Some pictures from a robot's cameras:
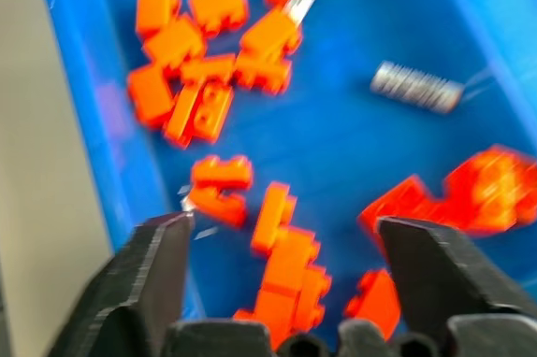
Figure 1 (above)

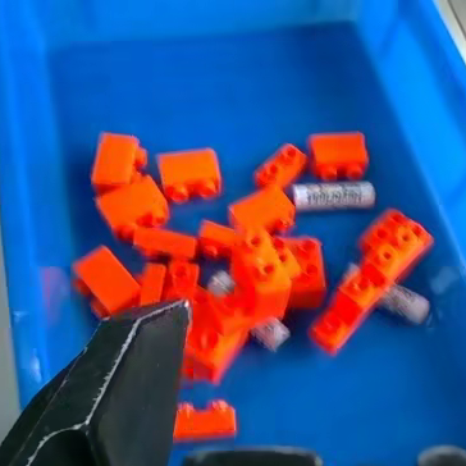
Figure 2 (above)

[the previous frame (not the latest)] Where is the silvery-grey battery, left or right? right
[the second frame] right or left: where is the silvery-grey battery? right
